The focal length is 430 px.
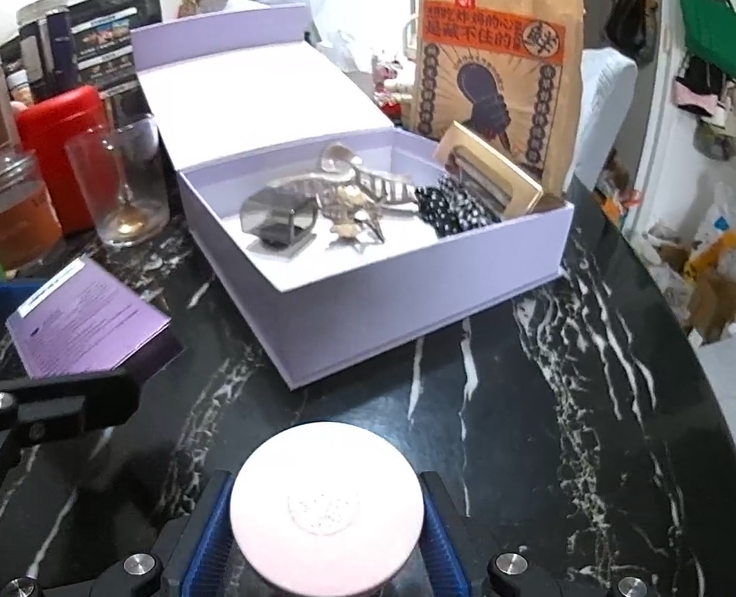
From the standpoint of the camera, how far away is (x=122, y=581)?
0.058 meters

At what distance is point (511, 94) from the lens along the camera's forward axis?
1.139 feet

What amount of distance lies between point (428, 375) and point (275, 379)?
0.264ft

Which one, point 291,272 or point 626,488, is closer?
point 626,488

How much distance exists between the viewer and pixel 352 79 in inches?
19.24

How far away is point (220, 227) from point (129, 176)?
5.85 inches

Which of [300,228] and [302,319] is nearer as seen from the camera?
[302,319]

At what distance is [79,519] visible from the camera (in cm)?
14.0

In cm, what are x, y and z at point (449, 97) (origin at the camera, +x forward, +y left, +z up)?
(38.4, -8.2, 20.0)

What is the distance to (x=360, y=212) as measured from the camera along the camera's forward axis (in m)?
0.321

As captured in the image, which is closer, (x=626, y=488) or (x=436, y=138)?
(x=626, y=488)

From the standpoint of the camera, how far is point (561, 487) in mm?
165

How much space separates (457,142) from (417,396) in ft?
0.644

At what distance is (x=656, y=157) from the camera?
157.9cm

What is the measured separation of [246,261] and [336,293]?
0.169 ft

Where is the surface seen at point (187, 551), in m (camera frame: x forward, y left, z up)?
(0.072, 0.038, -0.052)

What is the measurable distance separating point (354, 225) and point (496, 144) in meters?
0.173

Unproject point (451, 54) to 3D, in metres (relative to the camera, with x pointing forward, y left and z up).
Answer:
(0.359, -0.084, 0.237)

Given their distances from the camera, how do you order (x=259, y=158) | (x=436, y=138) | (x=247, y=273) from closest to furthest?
(x=247, y=273) → (x=259, y=158) → (x=436, y=138)

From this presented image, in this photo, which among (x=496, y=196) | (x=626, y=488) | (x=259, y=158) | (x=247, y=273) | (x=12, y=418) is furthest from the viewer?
(x=259, y=158)

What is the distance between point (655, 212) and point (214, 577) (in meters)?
2.269

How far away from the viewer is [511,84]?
0.343 metres

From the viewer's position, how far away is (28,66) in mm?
283
